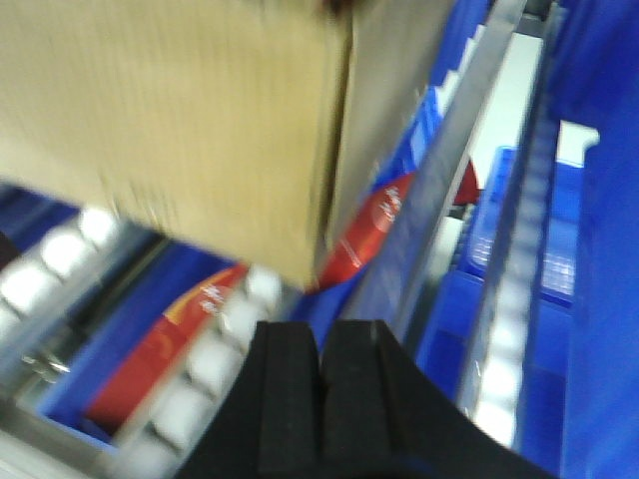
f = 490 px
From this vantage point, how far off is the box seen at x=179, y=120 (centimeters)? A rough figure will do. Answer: 26 centimeters.
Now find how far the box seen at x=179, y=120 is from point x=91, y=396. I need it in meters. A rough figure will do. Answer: 0.51 meters.
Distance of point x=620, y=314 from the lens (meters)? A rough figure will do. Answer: 0.28 meters.
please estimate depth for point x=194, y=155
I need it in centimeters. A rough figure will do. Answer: 28 centimeters.
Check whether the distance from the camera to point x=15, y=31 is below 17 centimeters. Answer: No.
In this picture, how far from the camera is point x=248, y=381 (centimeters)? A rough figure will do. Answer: 9 centimeters.
